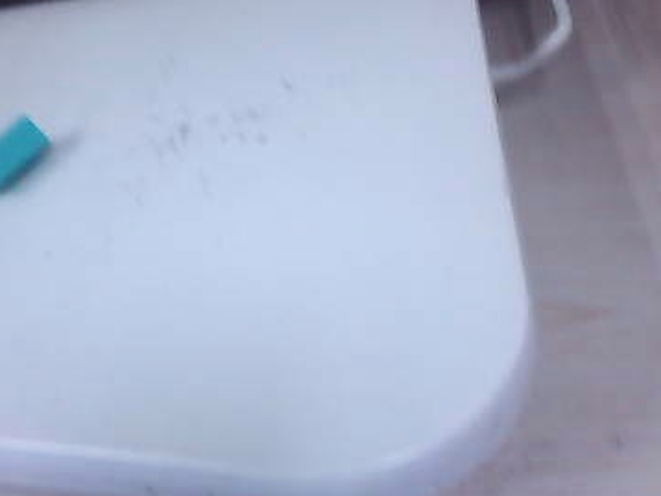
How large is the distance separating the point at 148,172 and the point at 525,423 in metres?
0.132

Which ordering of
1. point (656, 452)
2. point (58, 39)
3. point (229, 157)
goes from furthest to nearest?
point (58, 39) > point (229, 157) > point (656, 452)

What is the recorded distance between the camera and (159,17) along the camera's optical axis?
32.6 centimetres

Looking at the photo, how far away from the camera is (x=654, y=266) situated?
0.903 feet

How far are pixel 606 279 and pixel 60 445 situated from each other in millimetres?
175

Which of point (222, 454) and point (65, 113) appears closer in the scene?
point (222, 454)

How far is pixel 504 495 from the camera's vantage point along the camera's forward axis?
22.7cm

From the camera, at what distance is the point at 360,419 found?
7.08 inches

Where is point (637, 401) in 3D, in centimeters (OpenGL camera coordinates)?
(8.5, -4.2, -24.2)

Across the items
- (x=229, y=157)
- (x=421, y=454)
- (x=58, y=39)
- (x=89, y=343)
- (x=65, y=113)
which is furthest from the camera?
(x=58, y=39)

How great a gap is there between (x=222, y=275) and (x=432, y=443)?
2.86 inches

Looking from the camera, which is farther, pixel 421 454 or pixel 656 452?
pixel 656 452

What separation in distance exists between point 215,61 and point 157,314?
118 millimetres

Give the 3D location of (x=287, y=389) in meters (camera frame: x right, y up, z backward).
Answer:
(-0.010, -0.032, -0.188)

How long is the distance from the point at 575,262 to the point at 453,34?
0.086 metres

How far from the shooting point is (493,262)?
20.6 cm

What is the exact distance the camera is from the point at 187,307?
0.211 m

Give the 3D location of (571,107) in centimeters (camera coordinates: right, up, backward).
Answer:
(9.5, 5.6, -33.9)

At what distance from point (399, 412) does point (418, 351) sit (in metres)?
0.016

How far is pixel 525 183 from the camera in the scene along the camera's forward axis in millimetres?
312

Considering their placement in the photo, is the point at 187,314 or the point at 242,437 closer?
the point at 242,437

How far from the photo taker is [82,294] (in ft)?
0.721

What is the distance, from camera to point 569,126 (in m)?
0.332
